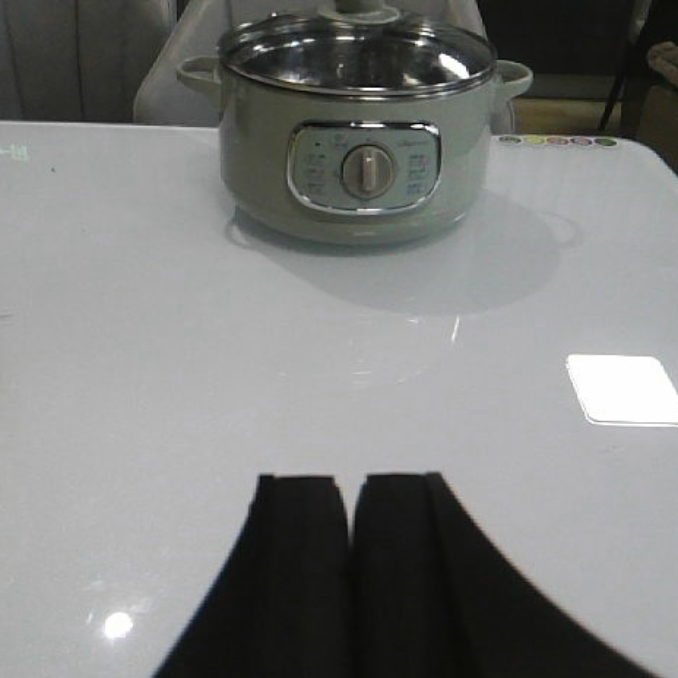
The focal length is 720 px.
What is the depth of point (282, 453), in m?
0.422
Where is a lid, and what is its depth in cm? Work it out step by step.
Location: (411, 54)
Endpoints: (219, 54), (494, 54)
Size in pixels = 494 − 219 = 275 px
Physical size ≈ 22.9 cm
Depth = focal length × physical size ÷ size in pixels = 720 × 22.9 ÷ 275 = 60.0 cm
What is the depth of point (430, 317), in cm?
54.1
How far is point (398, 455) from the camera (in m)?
0.421
